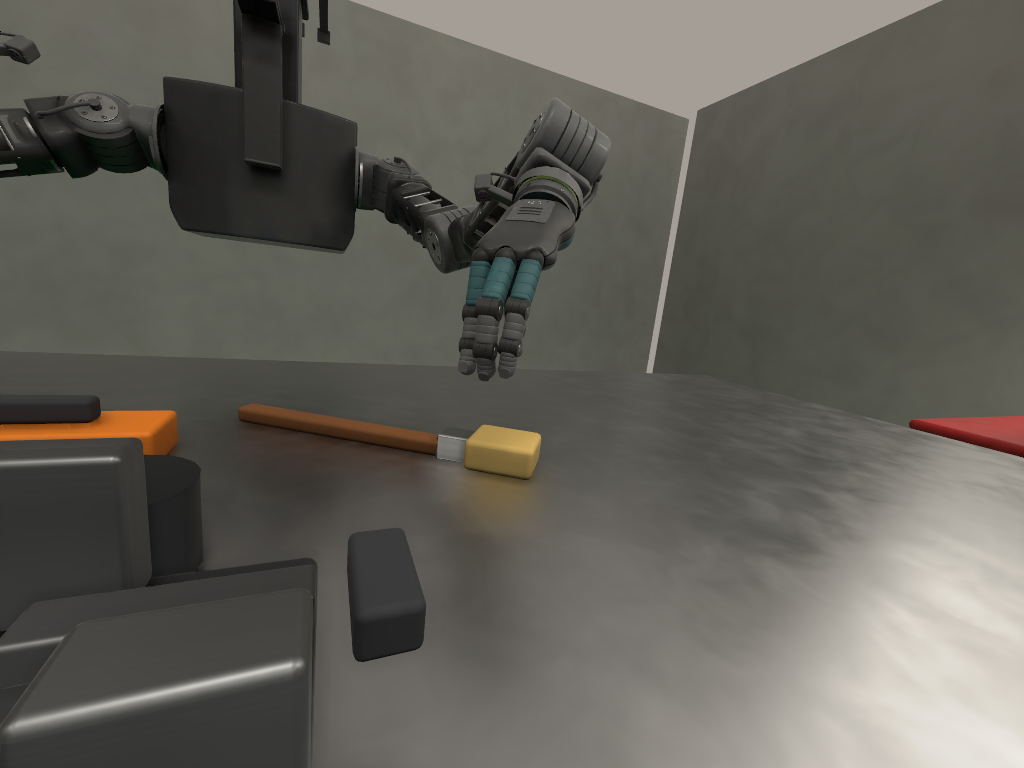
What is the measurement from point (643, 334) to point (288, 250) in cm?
397.9

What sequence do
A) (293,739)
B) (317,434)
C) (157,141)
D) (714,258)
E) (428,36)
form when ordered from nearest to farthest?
(293,739) < (317,434) < (157,141) < (428,36) < (714,258)

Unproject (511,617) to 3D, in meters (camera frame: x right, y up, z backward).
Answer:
(0.000, -0.112, -0.206)

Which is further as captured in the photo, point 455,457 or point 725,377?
point 725,377

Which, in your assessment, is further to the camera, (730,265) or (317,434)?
(730,265)

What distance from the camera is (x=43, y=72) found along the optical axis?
291.6 centimetres

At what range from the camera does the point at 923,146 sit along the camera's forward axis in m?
2.907

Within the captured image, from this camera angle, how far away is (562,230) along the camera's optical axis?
0.361 metres

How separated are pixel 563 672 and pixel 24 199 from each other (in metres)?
4.684

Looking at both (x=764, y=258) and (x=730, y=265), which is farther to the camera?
(x=730, y=265)

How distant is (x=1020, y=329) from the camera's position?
2487 mm

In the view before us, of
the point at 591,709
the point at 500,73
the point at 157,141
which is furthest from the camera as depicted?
the point at 500,73

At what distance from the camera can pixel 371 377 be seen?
0.689 metres

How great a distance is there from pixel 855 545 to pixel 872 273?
3.851m

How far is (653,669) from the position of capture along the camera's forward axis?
0.606 ft

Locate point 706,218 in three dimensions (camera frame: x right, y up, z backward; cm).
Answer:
(206.8, 176.0, -456.4)

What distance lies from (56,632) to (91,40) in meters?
4.686

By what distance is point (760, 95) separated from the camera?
4015mm

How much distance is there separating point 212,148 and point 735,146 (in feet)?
15.831

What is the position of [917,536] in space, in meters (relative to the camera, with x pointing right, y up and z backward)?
(0.318, -0.119, -0.336)

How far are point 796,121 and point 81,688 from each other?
4.990m

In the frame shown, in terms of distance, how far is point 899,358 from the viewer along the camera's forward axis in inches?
118.46

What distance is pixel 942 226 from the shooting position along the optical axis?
9.220 ft
